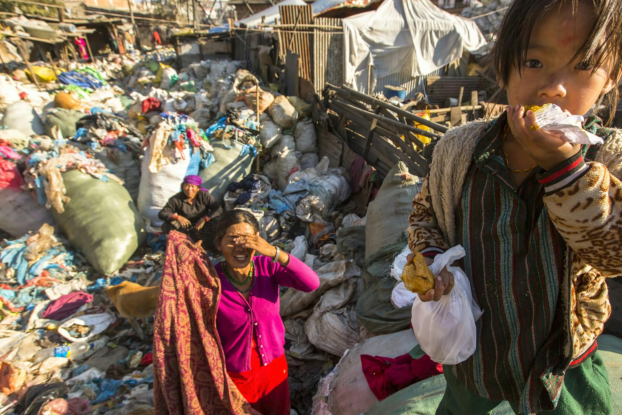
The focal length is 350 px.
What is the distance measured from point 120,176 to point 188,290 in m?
4.25

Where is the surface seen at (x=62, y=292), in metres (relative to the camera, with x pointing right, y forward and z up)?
(-2.61, 3.99, -0.92)

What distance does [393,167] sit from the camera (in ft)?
12.6

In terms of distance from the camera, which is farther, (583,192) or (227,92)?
(227,92)

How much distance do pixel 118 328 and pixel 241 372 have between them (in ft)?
7.08

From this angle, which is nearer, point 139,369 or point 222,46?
point 139,369

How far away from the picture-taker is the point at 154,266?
4517mm

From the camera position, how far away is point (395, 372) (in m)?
1.81

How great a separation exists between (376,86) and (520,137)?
984 centimetres

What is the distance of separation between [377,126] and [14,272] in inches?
180

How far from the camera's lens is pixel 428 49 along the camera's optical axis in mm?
9749

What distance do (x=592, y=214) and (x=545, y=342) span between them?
0.41 meters

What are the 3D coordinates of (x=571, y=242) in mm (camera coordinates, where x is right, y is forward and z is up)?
(493, 619, -66)

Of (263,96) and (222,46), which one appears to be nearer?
(263,96)

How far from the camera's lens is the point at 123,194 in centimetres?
485

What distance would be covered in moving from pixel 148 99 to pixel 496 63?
7.76 metres

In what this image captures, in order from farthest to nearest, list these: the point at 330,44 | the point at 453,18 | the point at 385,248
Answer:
the point at 453,18, the point at 330,44, the point at 385,248

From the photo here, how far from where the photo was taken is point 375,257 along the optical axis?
8.77 ft

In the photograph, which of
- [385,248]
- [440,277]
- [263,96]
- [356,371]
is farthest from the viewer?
[263,96]

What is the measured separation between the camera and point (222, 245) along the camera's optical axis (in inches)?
78.7

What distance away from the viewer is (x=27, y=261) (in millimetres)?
4410

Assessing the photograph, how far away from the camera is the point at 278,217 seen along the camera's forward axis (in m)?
4.74

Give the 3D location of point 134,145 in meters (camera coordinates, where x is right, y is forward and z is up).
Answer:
(-2.62, 5.69, 0.92)
